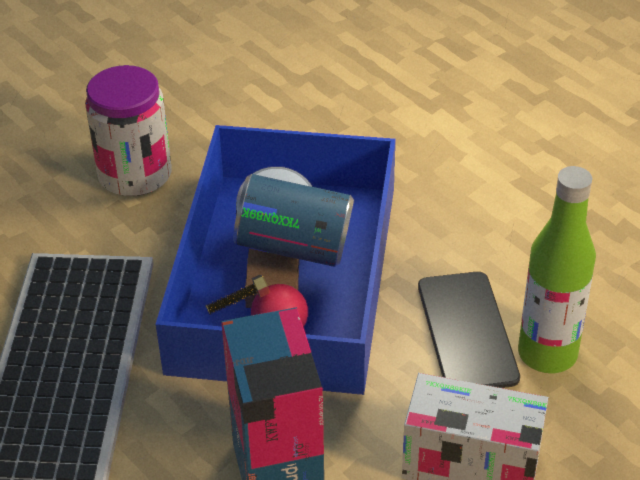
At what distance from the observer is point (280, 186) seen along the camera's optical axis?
1338 millimetres

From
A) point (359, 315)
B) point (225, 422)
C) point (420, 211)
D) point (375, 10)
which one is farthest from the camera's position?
point (375, 10)

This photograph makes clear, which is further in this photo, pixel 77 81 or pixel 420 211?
pixel 77 81

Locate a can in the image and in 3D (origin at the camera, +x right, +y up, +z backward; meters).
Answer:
(292, 220), at (-0.027, 0.019, -1.323)

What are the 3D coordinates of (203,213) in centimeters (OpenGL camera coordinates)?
(-12.5, 2.8, -144.3)

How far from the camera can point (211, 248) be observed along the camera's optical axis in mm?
1457

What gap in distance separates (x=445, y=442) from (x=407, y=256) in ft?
1.007

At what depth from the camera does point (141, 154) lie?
147.8 cm

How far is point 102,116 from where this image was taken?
1449mm

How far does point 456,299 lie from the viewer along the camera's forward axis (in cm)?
139.1

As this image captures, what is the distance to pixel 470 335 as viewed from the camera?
1.355m

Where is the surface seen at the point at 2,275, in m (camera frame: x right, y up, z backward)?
(-0.338, -0.038, -1.437)

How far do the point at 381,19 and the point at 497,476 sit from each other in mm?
755

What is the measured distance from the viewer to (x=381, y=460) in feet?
4.121

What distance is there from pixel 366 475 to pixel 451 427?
0.359 ft

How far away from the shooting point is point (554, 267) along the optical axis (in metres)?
1.232

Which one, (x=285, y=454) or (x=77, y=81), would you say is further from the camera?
(x=77, y=81)

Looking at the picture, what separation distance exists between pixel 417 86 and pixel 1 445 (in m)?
0.693

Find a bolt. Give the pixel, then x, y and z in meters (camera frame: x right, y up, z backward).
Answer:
(242, 294), at (-0.076, -0.053, -1.321)
